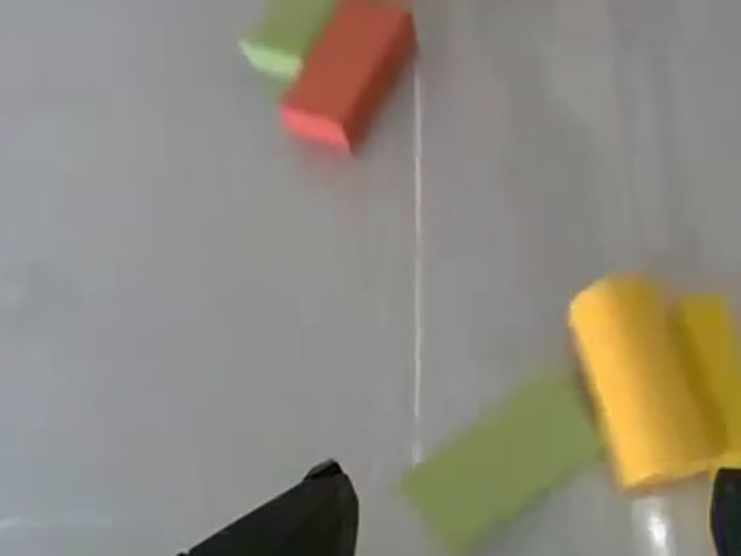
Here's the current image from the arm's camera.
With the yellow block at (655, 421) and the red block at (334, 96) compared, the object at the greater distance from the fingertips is the red block.
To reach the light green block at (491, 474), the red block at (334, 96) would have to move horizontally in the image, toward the right.
